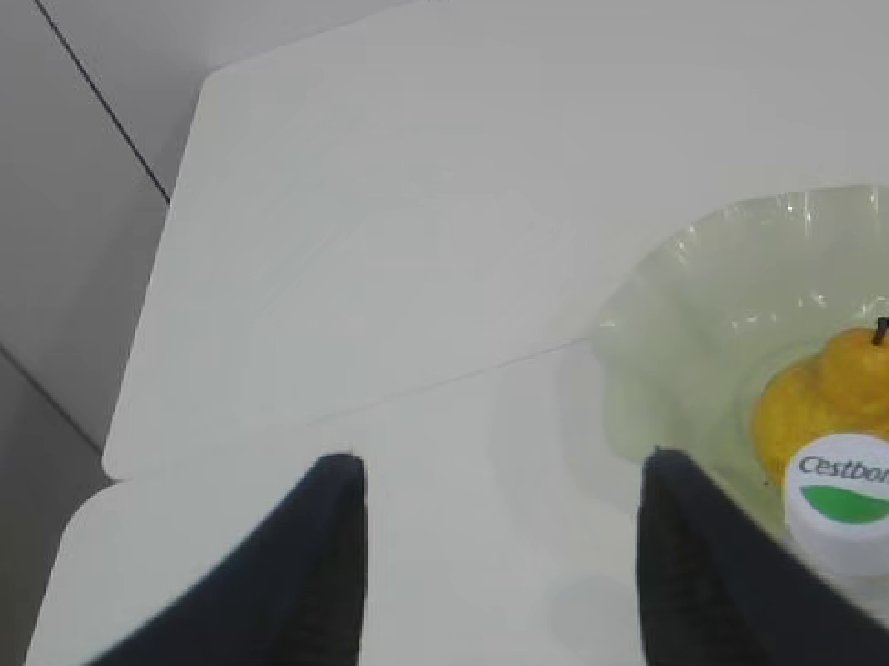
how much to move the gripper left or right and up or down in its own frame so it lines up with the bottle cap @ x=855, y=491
3.4 inches to the right; 2.0 inches down.
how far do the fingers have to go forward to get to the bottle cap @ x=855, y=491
About 3.2 inches.
